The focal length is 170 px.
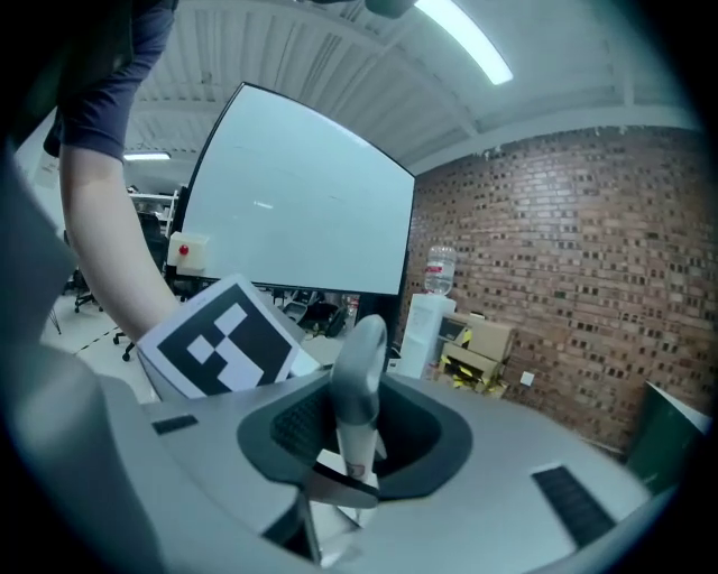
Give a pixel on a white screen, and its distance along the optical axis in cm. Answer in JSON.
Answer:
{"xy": [303, 201], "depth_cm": 67.7}

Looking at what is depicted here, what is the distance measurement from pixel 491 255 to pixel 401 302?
96.3cm

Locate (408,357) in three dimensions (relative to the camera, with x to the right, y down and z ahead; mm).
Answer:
(466, 673, 1448)

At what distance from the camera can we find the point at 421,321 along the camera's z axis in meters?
1.408

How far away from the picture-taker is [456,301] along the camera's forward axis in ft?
4.987

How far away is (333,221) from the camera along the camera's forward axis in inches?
30.69

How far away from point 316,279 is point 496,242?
4.975ft

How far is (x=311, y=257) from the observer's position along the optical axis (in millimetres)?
742

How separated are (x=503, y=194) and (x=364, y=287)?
1.547m

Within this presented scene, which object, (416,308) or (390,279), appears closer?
(390,279)

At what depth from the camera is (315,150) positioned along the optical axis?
2.173 feet

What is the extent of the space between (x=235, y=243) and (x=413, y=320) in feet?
4.689

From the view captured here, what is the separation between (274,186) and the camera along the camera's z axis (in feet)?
1.943

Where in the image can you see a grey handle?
(357, 381)

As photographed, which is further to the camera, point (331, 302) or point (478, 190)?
point (331, 302)

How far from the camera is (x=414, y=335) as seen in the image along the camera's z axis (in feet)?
4.724

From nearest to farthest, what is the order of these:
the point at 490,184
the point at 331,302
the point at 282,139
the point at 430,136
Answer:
the point at 282,139 → the point at 490,184 → the point at 430,136 → the point at 331,302

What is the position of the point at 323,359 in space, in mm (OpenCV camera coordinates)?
(-364, 800, 1685)

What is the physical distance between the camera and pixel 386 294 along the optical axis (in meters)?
1.076
